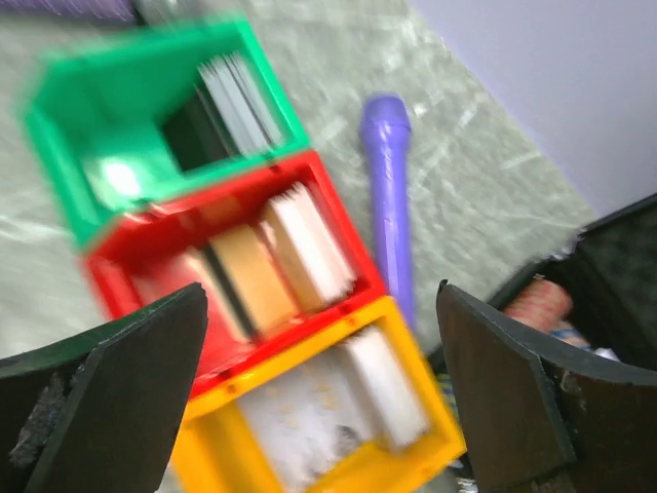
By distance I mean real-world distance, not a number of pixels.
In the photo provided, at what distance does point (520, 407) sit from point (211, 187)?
0.775ft

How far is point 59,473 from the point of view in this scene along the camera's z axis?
0.073 metres

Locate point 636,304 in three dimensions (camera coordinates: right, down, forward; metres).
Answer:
(0.285, 0.057, 0.377)

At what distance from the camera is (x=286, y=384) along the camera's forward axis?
1.050 ft

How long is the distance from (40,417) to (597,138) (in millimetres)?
481

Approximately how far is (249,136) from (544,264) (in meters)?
0.294

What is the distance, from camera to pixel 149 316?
109 mm

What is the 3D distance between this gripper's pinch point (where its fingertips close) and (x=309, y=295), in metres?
0.168

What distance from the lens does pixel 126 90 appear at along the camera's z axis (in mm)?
301

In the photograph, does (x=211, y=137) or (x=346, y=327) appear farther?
(x=211, y=137)

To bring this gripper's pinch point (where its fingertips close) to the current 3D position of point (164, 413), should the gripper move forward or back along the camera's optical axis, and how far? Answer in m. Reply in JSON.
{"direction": "back", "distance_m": 0.036}

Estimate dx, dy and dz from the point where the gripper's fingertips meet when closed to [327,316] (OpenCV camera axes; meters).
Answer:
(0.000, 0.031, 0.124)

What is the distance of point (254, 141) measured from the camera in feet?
1.017

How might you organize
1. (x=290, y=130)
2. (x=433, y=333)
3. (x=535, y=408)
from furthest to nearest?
1. (x=433, y=333)
2. (x=290, y=130)
3. (x=535, y=408)

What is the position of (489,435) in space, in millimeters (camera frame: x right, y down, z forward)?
(38, 48, 100)

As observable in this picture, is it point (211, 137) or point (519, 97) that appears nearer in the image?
point (211, 137)

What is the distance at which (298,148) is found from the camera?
0.301 meters

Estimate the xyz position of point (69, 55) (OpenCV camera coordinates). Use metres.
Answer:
(-0.178, -0.126, 0.267)

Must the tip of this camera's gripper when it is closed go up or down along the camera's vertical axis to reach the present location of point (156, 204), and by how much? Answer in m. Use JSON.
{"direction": "up", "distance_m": 0.044}

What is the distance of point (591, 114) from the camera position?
1.294 ft

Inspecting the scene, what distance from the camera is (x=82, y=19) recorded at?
348 millimetres

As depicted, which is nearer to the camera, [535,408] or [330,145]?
[535,408]

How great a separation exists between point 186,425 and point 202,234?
5.50 inches

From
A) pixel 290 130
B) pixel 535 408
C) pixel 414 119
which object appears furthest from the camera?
pixel 414 119

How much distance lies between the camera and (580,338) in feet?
1.242

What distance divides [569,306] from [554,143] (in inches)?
7.24

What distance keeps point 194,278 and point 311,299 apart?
9.7 centimetres
